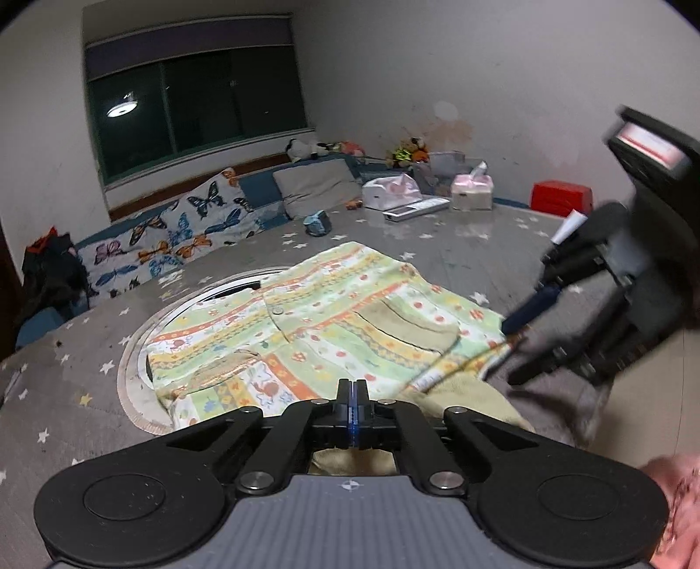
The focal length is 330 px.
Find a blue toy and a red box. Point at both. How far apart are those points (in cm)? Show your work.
Blue toy: pixel (317, 223), depth ≈ 59.4 cm
Red box: pixel (559, 196), depth ≈ 125.0 cm
Difference in the image plane ≈ 111.6 cm
Depth difference = 125.0 − 59.4 = 65.6 cm
Distance = √(difference in the image plane² + depth difference²) = √(111.6² + 65.6²) = 129.5 cm
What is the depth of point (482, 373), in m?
0.227
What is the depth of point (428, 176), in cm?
191.4
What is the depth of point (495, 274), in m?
0.375
